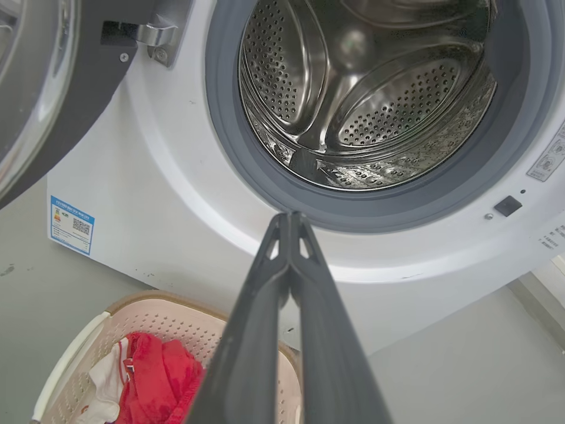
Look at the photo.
Can you tell how far pixel <504, 33> is from the camera in millimeters?

265

What's the z-distance of pixel <275, 47> from the camera in millimeters?

636

Which is at less depth: pixel <273, 16> or pixel <531, 302>?

pixel <273, 16>

Assess if pixel <502, 297> is at a larger distance from the camera than pixel <504, 224>.

yep

Where along the depth axis is pixel <117, 122>, counting from the camera in millimeters?

334

Please give distance of pixel <275, 47> from pixel <504, 224>. Report lengths in millimeters.

560

